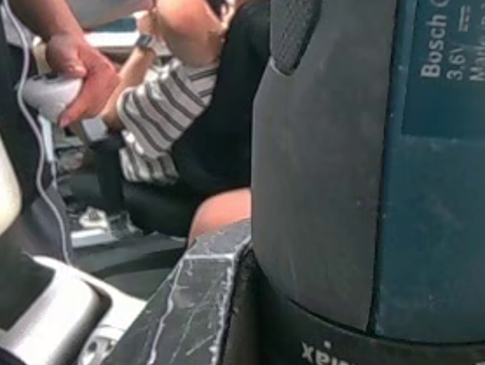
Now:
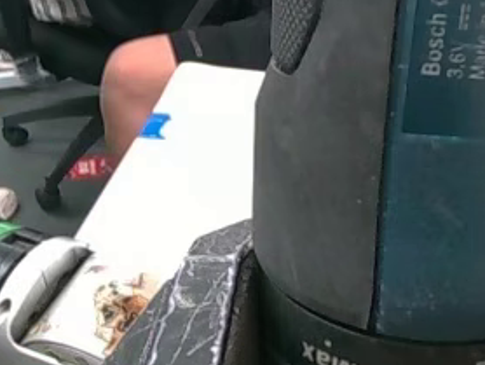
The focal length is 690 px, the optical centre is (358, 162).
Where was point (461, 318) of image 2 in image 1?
on the gripper
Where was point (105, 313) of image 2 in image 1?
out of view
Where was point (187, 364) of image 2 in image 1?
on the gripper
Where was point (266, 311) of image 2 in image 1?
on the gripper
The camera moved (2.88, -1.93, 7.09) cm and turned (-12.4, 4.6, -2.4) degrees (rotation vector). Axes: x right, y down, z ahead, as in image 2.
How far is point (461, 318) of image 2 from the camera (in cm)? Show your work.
Same point in image 1: it moves with the camera, so can't triangulate
Depth by eye: about 6.7 cm
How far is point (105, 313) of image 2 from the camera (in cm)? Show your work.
Same point in image 1: out of view, so can't triangulate
Depth by eye: about 23.0 cm
